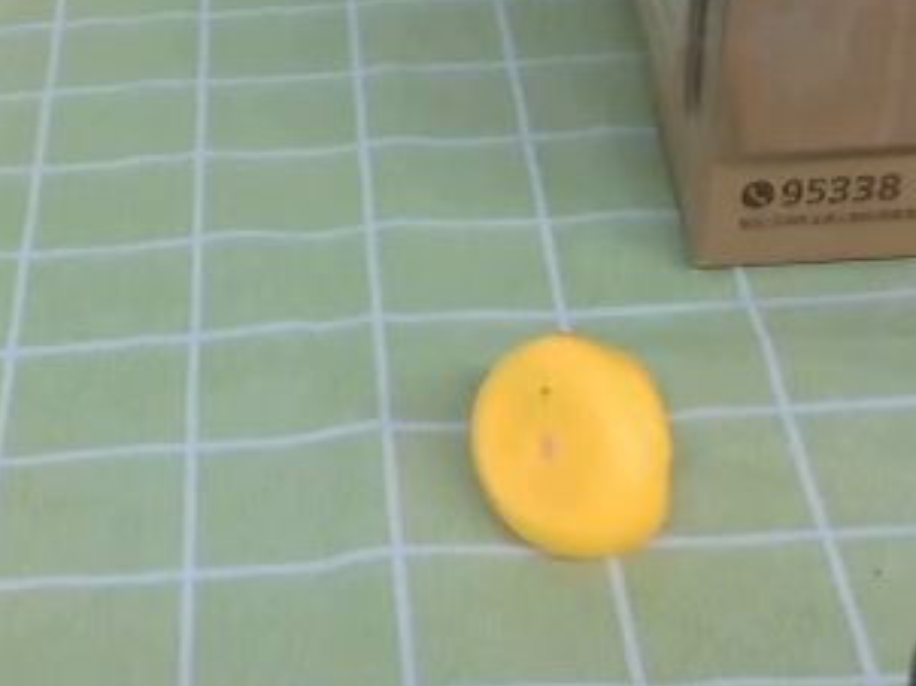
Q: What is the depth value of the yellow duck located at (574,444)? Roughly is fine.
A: 42 cm
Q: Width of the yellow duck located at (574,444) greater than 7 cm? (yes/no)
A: No
